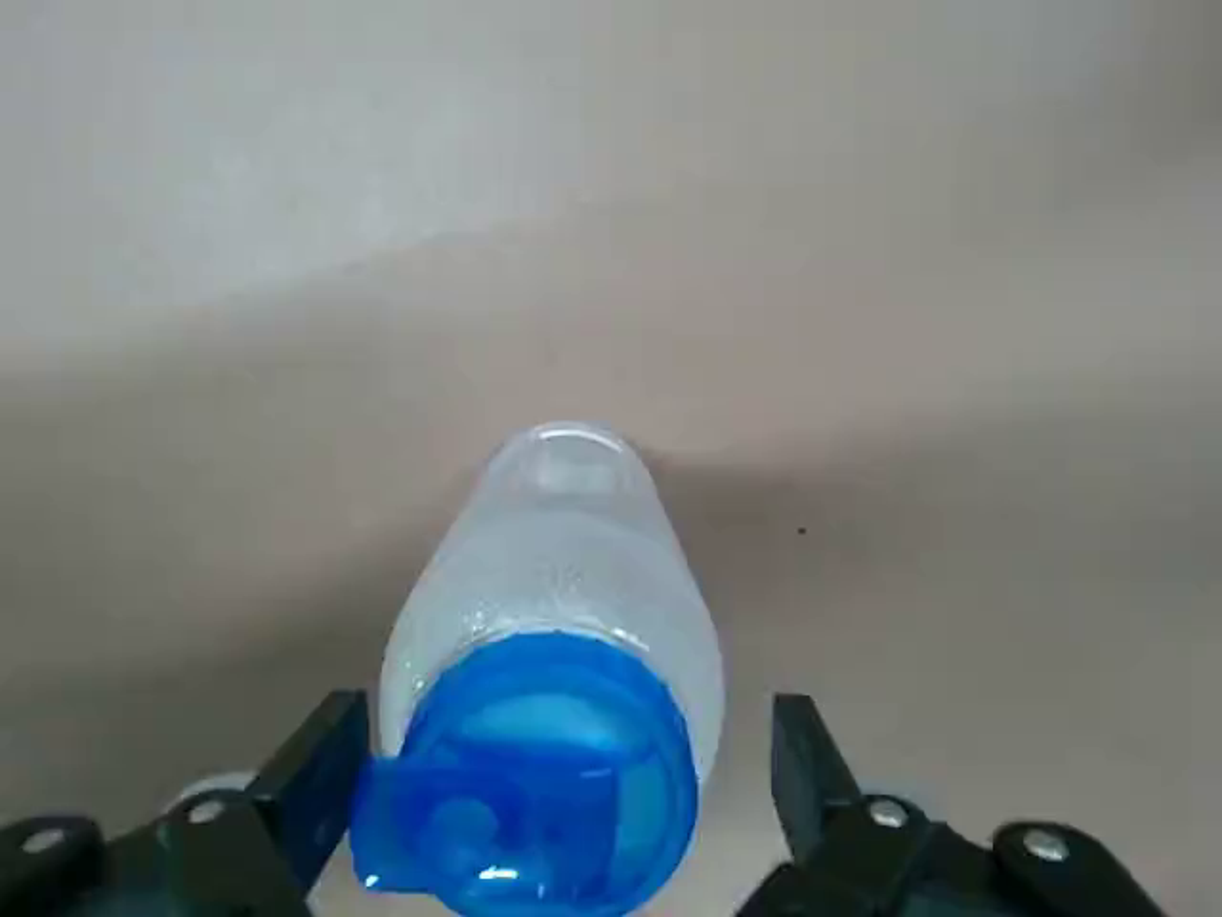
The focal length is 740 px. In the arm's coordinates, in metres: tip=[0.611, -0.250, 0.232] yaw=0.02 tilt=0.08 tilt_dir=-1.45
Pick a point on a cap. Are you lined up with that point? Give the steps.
Cap: at (537, 784)
Where the gripper would land: (575, 709)
Gap right in the image ≈ -0.005 m
Gap up in the image ≈ 0.002 m
Image right, in the arm's axes = (cos(yaw), sin(yaw)) = (cos(0.02), sin(0.02)) = (1.000, 0.020)
Image up, in the arm's axes = (-sin(yaw), cos(yaw)) = (-0.020, 1.000)
Move = gap right × image right + gap up × image up = -0.005 × (1.000, 0.020) + 0.002 × (-0.020, 1.000) = (-0.005, 0.002) m
New position = tip + move = (0.611, -0.250) + (-0.005, 0.002) = (0.606, -0.248) m
Distance to move = √((-0.005)² + 0.002²) = 0.005 m
Lined up (within 0.02 m)? 0.005 < 0.02, so yes
